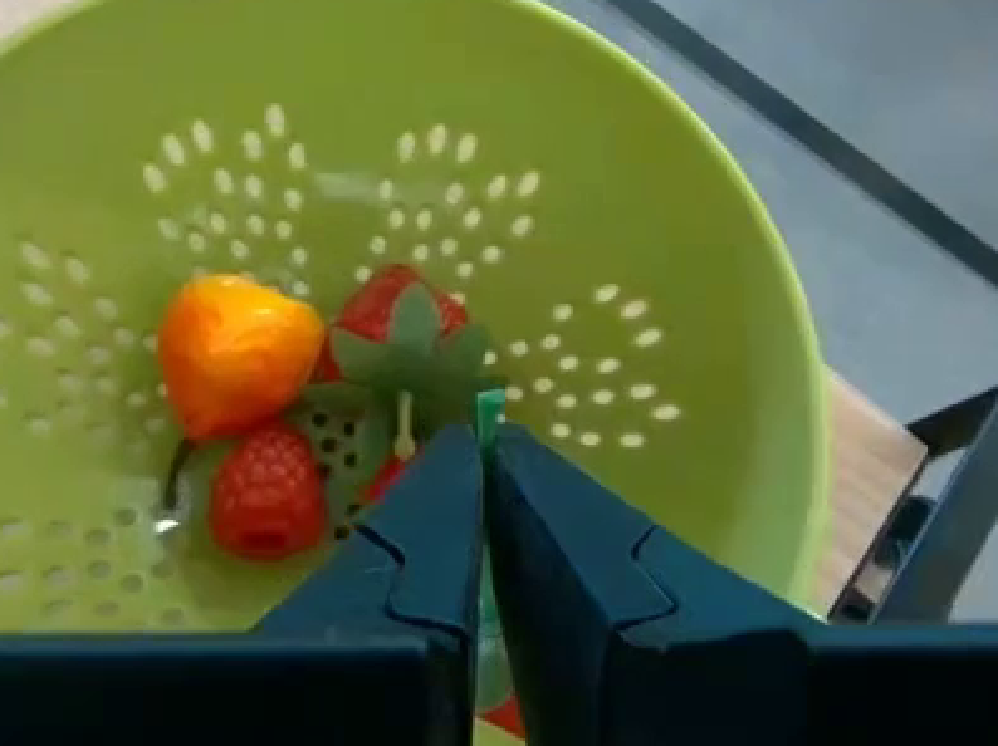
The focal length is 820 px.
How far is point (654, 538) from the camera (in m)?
0.074
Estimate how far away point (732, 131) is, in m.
1.538
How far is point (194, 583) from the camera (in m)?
0.155
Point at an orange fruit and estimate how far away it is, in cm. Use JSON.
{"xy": [237, 350], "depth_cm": 15.4}
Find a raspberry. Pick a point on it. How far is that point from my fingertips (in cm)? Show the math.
Where the fingertips would meet: pixel (497, 471), depth: about 10.9 cm
Raspberry: pixel (270, 491), depth: about 15.3 cm
Forward = object depth - fingertip depth = 15.3 - 10.9 = 4.4 cm
Right of the fingertips: about -3.8 cm
Down from the fingertips: about 1.1 cm
Distance = sqrt(forward^2 + right^2 + down^2) = sqrt(4.4^2 + (-3.8)^2 + 1.1^2) = 5.9 cm
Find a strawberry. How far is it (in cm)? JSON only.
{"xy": [398, 325], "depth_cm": 16.2}
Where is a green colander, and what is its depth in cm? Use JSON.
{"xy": [677, 285], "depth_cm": 15.3}
